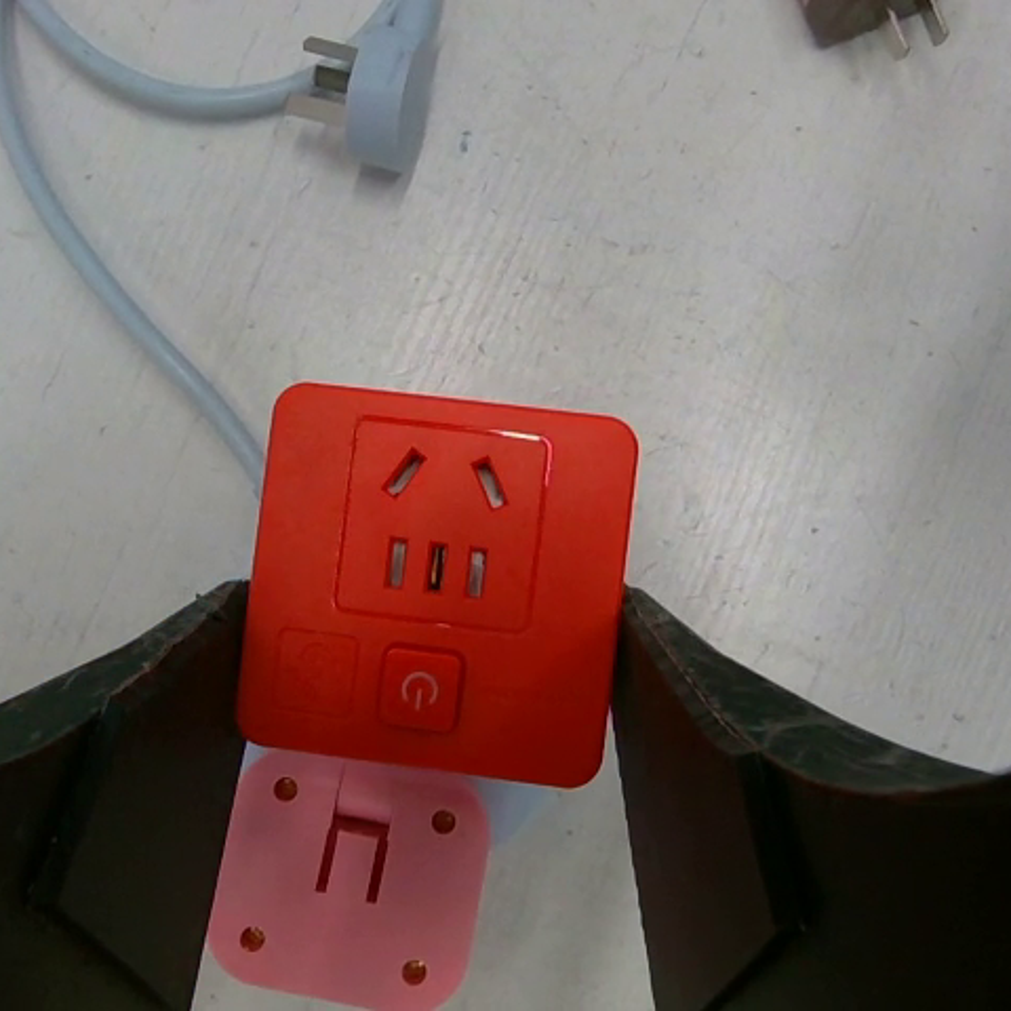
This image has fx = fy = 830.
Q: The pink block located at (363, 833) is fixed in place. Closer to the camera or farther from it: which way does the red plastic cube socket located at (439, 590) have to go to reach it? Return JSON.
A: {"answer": "farther"}
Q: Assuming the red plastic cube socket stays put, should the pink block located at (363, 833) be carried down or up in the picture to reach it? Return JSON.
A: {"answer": "up"}
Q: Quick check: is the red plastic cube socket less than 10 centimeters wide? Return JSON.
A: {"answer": true}
